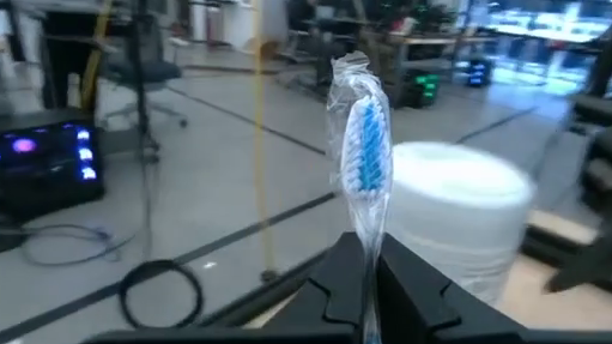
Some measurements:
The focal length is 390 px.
From the camera's viewpoint, is pixel (308, 170) closer in than pixel (295, 31)?
Yes
Is the camera closer to pixel (240, 73) than to pixel (432, 122)?
No
How far does pixel (91, 179) sit from pixel (450, 235)?
7.7 feet
